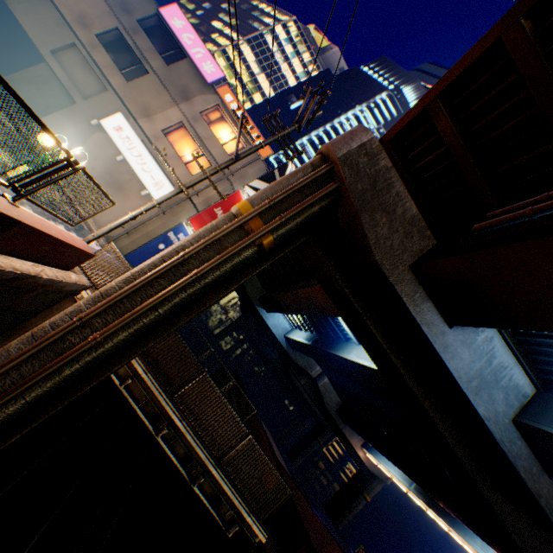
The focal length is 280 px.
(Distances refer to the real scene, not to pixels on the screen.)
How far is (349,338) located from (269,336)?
15.7m

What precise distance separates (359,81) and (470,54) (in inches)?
2533

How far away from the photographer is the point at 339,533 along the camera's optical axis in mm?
28438

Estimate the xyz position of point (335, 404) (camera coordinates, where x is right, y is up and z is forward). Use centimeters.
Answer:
(724, -1569, 3381)

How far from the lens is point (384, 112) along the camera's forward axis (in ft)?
189

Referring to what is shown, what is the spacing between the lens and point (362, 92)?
187 ft

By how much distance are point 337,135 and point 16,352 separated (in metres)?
59.3

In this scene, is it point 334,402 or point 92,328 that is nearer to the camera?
point 92,328

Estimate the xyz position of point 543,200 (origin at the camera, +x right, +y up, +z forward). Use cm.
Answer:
(509, 144, 526)

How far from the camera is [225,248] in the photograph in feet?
24.0

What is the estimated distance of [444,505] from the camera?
62.4ft

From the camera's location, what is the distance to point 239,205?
7.49 metres

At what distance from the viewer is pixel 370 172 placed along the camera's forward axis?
310 inches

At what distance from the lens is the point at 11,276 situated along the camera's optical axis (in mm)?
5117

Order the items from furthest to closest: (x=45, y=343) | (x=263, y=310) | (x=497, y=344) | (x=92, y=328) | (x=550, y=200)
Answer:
(x=263, y=310) > (x=497, y=344) > (x=92, y=328) > (x=45, y=343) > (x=550, y=200)

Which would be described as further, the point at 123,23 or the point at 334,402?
the point at 334,402

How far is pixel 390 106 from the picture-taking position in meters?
58.1

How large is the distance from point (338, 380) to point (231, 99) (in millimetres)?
29631

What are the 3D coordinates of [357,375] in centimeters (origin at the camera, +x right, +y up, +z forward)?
(531, -651, 1819)

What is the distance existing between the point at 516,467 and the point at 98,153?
24.6 metres

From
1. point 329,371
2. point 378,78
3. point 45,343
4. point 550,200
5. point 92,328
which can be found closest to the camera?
point 550,200

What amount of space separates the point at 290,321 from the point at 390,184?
25.2 meters

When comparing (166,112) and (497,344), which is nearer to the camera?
(497,344)
